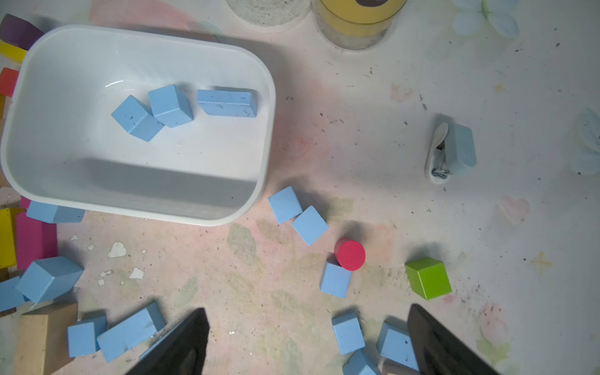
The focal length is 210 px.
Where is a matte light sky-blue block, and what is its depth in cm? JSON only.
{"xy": [144, 323], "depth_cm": 23.1}
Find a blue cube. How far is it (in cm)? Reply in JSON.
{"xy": [132, 115], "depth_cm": 23.6}
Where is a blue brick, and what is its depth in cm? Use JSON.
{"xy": [59, 279], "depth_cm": 22.7}
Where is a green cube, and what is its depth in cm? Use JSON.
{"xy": [428, 276], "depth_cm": 22.4}
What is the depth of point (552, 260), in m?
0.259
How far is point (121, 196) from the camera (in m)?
0.255
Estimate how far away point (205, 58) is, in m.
0.226
